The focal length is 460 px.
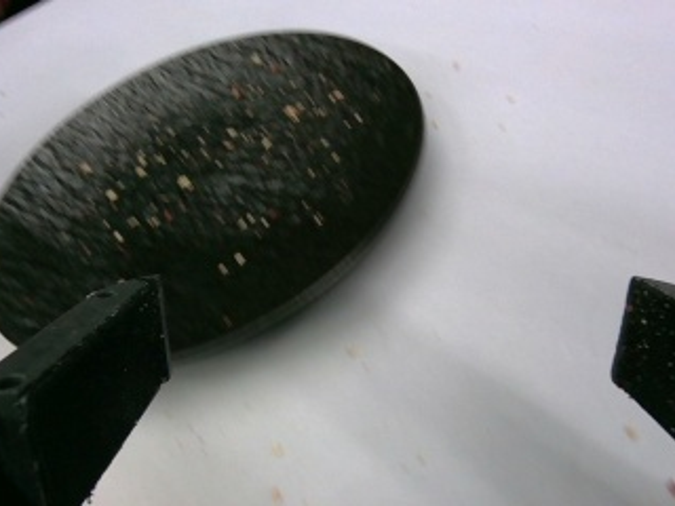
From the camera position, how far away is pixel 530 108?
0.695 ft

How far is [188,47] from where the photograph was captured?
33.5 centimetres

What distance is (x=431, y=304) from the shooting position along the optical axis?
0.163 m

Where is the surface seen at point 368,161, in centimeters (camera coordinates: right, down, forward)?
(1.3, -3.9, 19.2)

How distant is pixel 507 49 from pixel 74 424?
25.7 cm

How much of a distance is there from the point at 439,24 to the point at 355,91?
0.307 ft

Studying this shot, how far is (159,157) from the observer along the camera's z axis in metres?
0.241

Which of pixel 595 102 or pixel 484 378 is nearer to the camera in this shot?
pixel 484 378

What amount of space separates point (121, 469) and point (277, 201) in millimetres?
115

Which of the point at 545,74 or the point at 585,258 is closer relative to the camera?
the point at 585,258

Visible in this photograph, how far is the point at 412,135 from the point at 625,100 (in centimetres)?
10.2

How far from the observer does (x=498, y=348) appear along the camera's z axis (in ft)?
0.484

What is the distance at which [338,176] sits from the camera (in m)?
0.196

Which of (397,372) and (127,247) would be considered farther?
(127,247)

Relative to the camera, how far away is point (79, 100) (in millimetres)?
326

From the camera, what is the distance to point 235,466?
145mm

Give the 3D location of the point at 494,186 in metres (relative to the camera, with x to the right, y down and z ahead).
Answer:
(0.065, -0.028, 0.189)

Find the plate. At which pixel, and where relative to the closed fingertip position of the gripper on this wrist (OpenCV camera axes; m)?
(197, 178), offset (-0.079, -0.045, 0.112)
